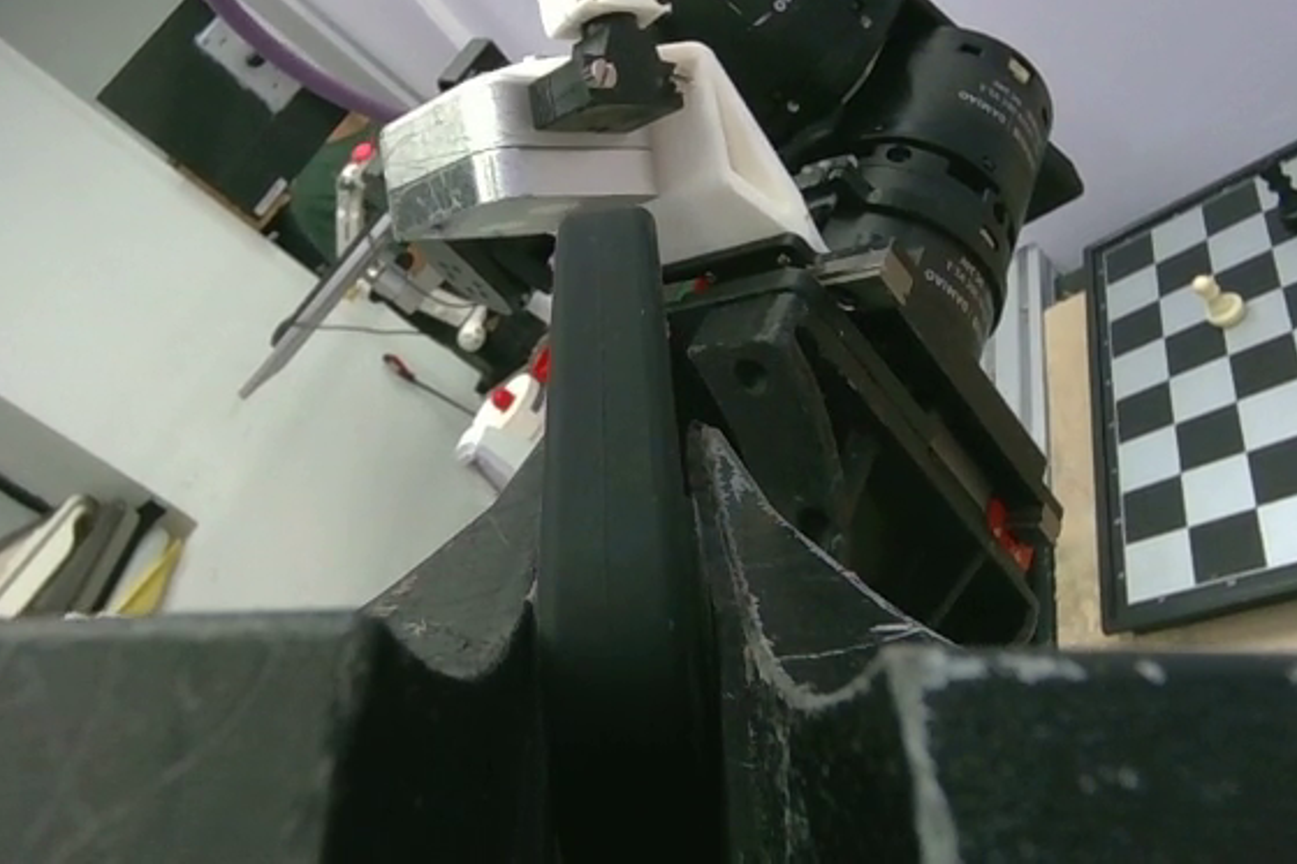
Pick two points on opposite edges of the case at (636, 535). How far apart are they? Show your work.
Actual size ≈ 1.3 cm
Edges: (538, 542), (693, 532)
Size in pixels = √((693 - 538)² + (542 - 532)²) = 155 px
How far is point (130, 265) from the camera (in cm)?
277.8
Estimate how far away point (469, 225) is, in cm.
19.5
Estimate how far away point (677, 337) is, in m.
0.207
